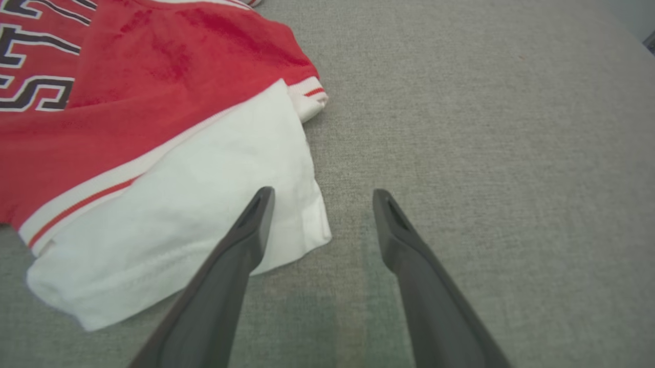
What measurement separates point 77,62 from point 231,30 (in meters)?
0.10

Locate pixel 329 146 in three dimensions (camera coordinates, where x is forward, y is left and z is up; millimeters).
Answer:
(137, -2, 19)

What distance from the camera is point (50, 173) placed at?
0.373ft

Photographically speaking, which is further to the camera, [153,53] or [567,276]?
[153,53]

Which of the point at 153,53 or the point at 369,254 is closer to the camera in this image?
the point at 369,254

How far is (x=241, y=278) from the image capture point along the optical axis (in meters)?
0.07

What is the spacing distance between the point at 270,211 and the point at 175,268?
47 mm

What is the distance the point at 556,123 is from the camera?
0.15m

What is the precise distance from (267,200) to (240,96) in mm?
64

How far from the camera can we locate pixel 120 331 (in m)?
0.10

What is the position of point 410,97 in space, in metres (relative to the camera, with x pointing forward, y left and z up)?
(0.152, -0.051, 0.051)

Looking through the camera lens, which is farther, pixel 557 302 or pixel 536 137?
pixel 536 137

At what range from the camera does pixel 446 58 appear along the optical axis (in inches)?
6.68

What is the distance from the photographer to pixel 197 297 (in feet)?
0.20

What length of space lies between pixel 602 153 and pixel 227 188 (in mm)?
206

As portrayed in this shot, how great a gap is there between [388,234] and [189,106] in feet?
0.39

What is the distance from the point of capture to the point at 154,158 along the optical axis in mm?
122

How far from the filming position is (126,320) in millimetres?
104

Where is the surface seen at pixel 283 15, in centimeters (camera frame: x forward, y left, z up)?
(19.4, 3.4, 13.0)

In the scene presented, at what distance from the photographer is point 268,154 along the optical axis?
11.6 cm

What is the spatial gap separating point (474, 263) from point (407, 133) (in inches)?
2.90
